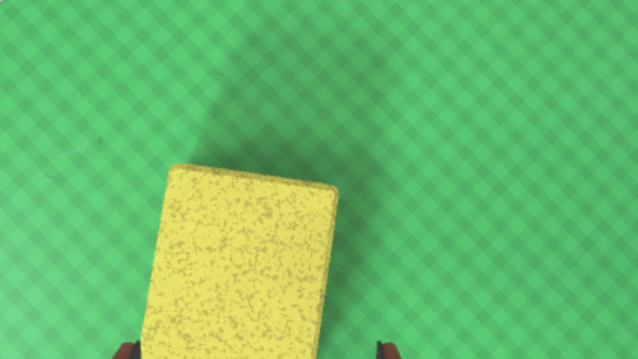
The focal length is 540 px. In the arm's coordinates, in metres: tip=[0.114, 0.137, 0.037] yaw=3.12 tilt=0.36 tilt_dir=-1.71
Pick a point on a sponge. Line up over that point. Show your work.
Sponge: pixel (234, 309)
Where the gripper would land: (263, 304)
Error right in the picture ≈ -0.011 m
Error up in the picture ≈ -0.002 m
Picture right, in the arm's axes = (cos(yaw), sin(yaw)) = (cos(3.12), sin(3.12)) = (-1.000, 0.022)
Picture up, in the arm's axes = (-sin(yaw), cos(yaw)) = (-0.022, -1.000)
Move = error right × picture right + error up × picture up = -0.011 × (-1.000, 0.022) + (-0.002) × (-0.022, -1.000) = (0.011, 0.002) m
Target = tip + move = (0.114, 0.137) + (0.011, 0.002) = (0.125, 0.139) m
Length of the move = √(0.011² + 0.002²) = 0.011 m
Already lined up (within 0.02 m)? 0.011 < 0.02, so yes
